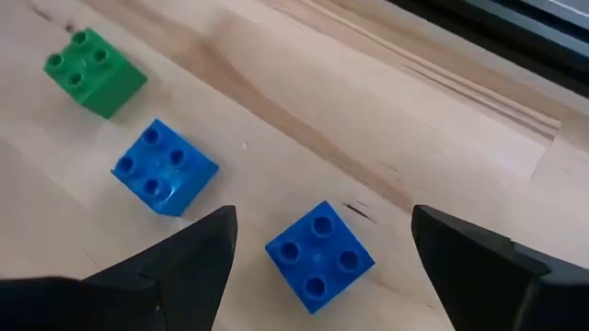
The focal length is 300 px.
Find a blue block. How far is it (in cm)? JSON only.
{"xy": [322, 258], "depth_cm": 11.6}
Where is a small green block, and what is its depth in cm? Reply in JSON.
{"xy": [90, 69], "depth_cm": 15.0}
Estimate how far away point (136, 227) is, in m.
0.147
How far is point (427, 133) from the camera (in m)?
0.146
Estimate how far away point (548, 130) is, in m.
0.142
